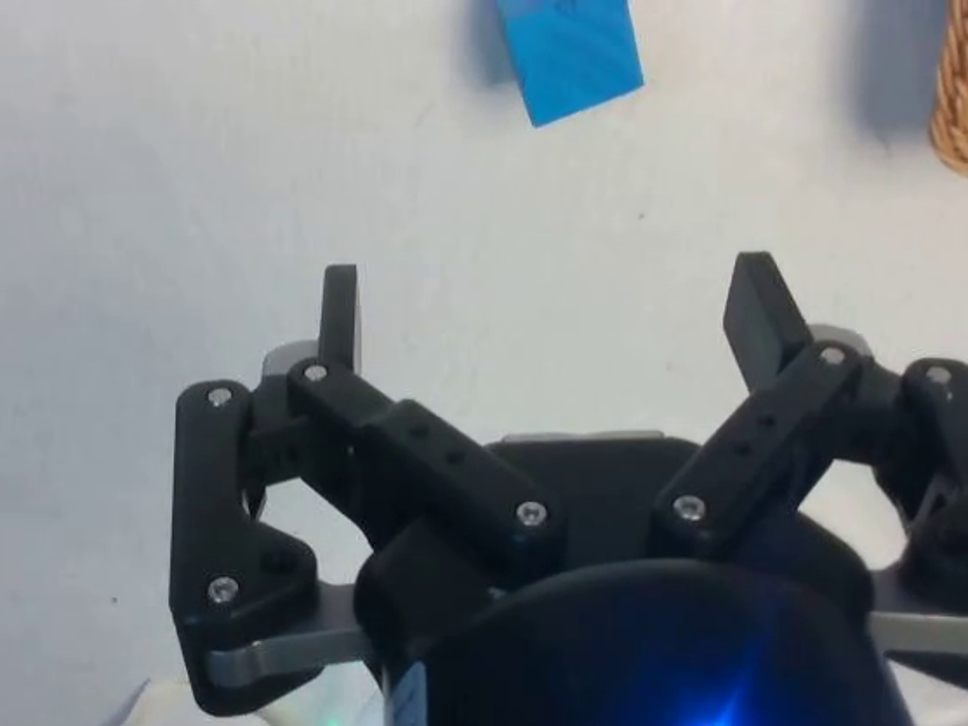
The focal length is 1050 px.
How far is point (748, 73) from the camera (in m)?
0.497
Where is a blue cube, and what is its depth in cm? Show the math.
Location: (572, 59)
Opposite edges: (511, 65), (635, 38)
Span in the image = sqrt((635 - 511)^2 + (65 - 38)^2) = 127 px
Real span ≈ 5.0 cm
Depth = focal length * real span / span in the image = 1050 * 5.0 / 127 = 41.3 cm
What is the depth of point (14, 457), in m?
0.620
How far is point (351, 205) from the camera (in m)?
0.527
